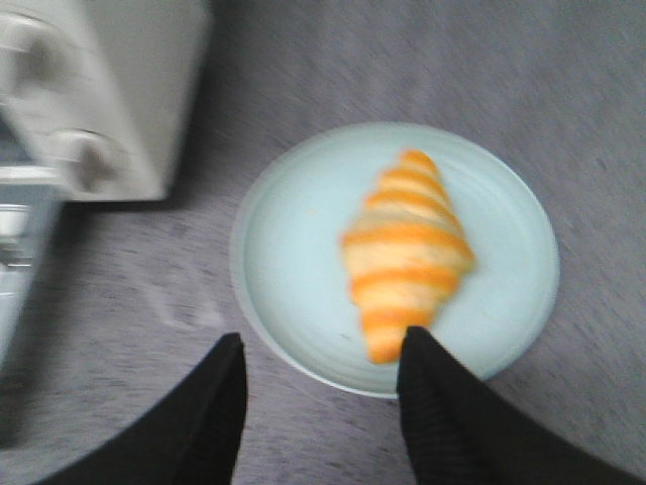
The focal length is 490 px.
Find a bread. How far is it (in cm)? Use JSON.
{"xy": [407, 252], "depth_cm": 29.0}
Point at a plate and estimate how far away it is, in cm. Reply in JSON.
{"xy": [288, 273], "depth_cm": 33.4}
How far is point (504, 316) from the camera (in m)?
0.31
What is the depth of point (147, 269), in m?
0.34
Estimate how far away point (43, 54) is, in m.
0.24
